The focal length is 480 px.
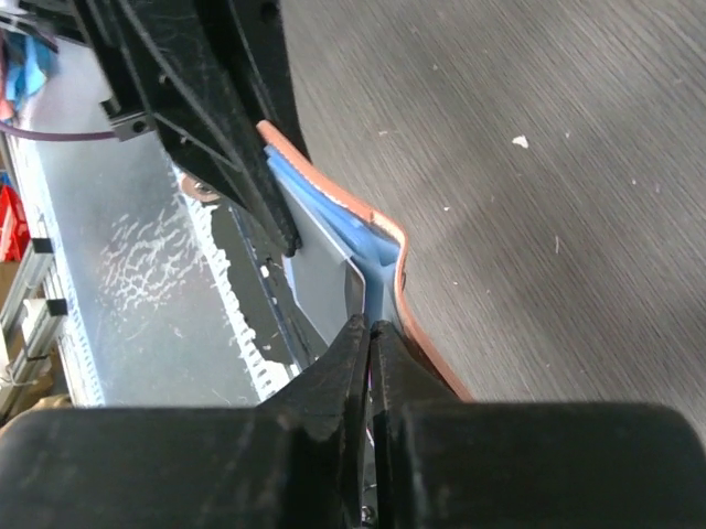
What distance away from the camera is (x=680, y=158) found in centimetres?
22.4

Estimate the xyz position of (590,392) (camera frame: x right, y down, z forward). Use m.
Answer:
(0.131, 0.071, 0.254)

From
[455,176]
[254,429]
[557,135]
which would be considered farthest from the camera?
[455,176]

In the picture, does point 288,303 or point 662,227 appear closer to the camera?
point 662,227

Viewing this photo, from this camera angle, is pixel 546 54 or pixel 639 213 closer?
pixel 639 213

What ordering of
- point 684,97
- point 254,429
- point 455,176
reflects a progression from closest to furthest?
point 254,429
point 684,97
point 455,176

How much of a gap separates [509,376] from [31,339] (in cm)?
81.0

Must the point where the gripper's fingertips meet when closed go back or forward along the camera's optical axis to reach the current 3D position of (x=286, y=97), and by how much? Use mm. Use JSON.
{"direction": "forward", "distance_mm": 25}

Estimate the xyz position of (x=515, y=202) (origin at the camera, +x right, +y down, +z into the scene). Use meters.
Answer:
(0.098, -0.037, 0.282)

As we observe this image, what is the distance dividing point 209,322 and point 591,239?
0.38 metres

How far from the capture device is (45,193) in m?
0.82

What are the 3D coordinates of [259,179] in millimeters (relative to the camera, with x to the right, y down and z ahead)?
(-33, -30, 172)

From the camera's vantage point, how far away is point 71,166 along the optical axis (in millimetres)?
741

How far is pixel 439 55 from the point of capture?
1.029 ft

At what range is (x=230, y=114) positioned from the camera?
0.17 m

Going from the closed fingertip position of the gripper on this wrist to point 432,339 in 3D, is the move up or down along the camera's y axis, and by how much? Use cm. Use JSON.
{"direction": "down", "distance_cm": 3.2}

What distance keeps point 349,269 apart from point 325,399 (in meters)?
0.07

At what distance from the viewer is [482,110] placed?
294 millimetres

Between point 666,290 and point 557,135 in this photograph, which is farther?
point 557,135

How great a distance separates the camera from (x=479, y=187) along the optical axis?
0.30m

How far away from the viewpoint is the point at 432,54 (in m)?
0.32

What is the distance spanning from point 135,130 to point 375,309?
137 mm

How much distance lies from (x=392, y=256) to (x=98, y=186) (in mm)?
654

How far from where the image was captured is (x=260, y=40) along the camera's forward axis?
16.7 centimetres

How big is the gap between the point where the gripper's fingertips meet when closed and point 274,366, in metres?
0.30

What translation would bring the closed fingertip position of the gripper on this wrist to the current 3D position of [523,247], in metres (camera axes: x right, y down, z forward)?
(0.096, -0.030, 0.130)

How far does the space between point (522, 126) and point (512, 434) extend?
278 mm
